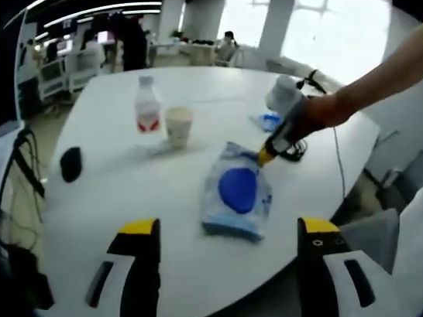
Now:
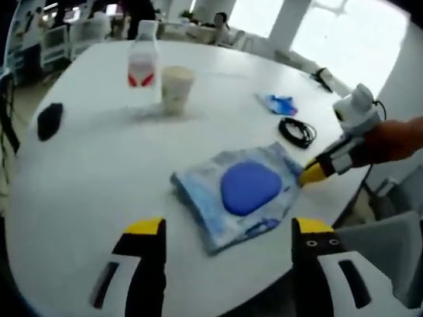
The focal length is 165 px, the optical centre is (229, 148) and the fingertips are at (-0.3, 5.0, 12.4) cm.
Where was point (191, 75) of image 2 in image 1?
[190, 115]
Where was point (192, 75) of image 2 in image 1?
[191, 115]
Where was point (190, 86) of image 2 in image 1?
[191, 125]
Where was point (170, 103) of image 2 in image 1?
[175, 141]
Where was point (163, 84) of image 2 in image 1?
[167, 125]
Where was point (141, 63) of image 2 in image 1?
[147, 113]
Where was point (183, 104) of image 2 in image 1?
[186, 140]
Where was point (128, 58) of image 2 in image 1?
[136, 108]
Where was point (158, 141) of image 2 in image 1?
[170, 175]
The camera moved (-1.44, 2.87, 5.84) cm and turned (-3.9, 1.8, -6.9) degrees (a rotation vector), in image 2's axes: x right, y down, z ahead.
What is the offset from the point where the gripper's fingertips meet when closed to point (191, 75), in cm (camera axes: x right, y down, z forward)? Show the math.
Same point in image 1: (190, 115)
Lens distortion: too large to triangulate
Depth ≈ 28.5 cm
Right of the camera ≈ -7.1 cm
Down from the camera ≈ -14.0 cm
From the fingertips = (right, down, depth) - fingertips = (-7.1, -14.0, 28.5) - (-0.3, 5.0, 12.4) = (-6.8, -19.0, 16.1) cm
If I closed now, would that point be between the fingertips? no
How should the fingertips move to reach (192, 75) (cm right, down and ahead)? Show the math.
Same point in image 1: (191, 115)
Lens distortion: too large to triangulate
Depth ≈ 28.4 cm
Right of the camera ≈ -7.0 cm
Down from the camera ≈ -13.9 cm
From the fingertips = (right, down, depth) - fingertips = (-7.0, -13.9, 28.4) - (-0.3, 5.0, 12.4) = (-6.7, -18.9, 16.0) cm
If I closed now, would that point be between the fingertips? no
